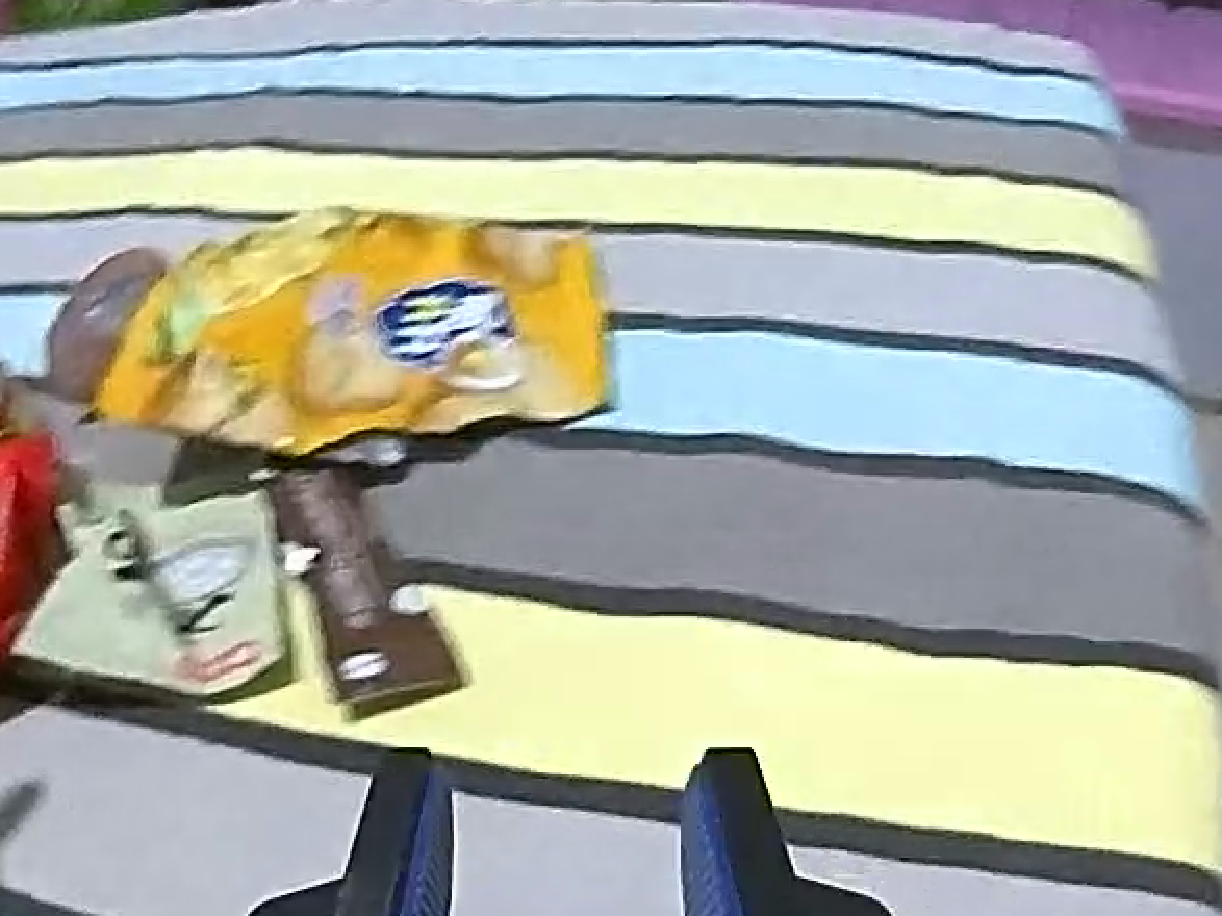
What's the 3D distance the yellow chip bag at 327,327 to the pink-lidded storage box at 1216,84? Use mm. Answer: Approximately 867 mm.
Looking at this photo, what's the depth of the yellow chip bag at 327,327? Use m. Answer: Somewhere near 0.317 m.
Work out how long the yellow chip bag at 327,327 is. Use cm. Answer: About 12.8 cm.
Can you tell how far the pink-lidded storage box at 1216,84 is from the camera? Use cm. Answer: Looks like 89.6 cm.
